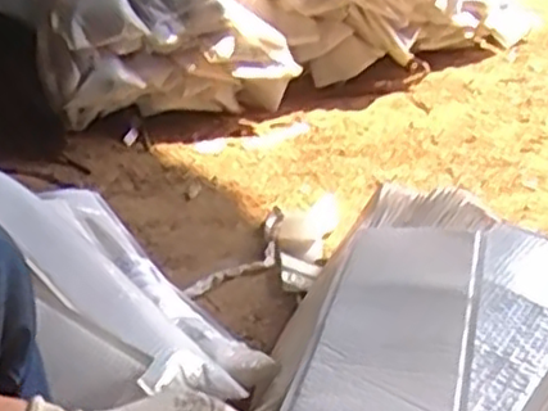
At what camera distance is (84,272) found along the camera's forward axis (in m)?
1.069

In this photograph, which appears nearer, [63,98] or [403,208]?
[403,208]

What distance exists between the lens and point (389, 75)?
204.8 cm

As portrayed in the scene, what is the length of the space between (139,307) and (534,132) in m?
1.141

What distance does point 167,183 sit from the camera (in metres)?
1.587

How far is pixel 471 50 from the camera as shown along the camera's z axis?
2.227 meters

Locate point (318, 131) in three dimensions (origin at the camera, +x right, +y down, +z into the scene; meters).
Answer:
(0.099, -0.163, 1.822)

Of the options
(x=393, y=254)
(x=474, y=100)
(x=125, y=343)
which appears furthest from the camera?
(x=474, y=100)

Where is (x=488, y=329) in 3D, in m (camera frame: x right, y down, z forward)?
(0.240, 0.139, 0.918)

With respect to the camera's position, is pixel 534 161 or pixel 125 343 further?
pixel 534 161

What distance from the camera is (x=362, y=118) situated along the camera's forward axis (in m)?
1.886

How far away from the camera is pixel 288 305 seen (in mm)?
1313

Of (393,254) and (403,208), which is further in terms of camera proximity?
(403,208)

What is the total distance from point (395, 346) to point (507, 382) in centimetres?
12.1

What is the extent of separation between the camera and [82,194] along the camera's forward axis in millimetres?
1502

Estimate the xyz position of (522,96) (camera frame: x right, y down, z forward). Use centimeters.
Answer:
(62.7, -27.3, 204.8)

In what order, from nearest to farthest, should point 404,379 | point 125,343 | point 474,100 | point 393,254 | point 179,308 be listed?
point 404,379 < point 125,343 < point 393,254 < point 179,308 < point 474,100

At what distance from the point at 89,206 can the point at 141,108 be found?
0.384 metres

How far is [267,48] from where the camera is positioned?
177.1 cm

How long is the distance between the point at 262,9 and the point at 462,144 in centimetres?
57.1

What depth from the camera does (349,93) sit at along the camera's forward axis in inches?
76.06

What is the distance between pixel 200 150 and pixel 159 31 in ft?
0.848

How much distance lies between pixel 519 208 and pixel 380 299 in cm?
68.5
